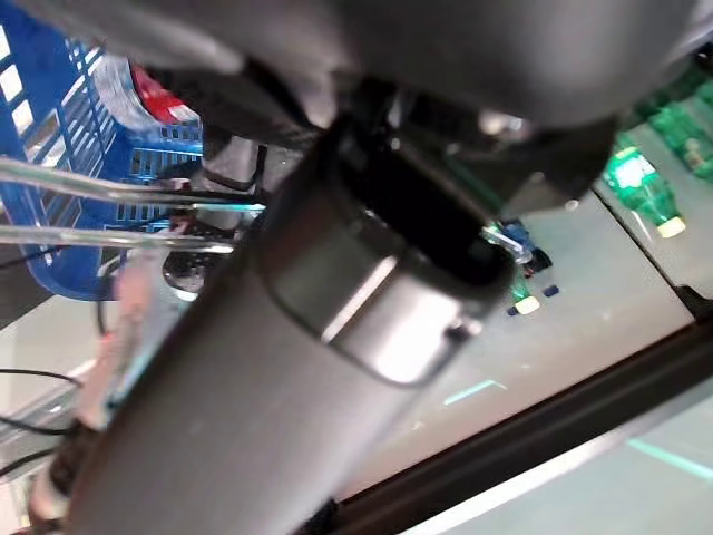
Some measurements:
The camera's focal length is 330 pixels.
pixel (553, 260) distance from viewpoint:
29 inches.
depth to pixel (661, 172):
28 inches.
nearer item, pixel (543, 219) vs pixel (66, 406):
Pixel (66, 406).
distance pixel (553, 260) to pixel (543, 219):
4 inches.
lens-to-pixel (653, 116) distance:
28 inches.
point-to-point distance pixel (653, 116)–pixel (66, 406):
51 inches.
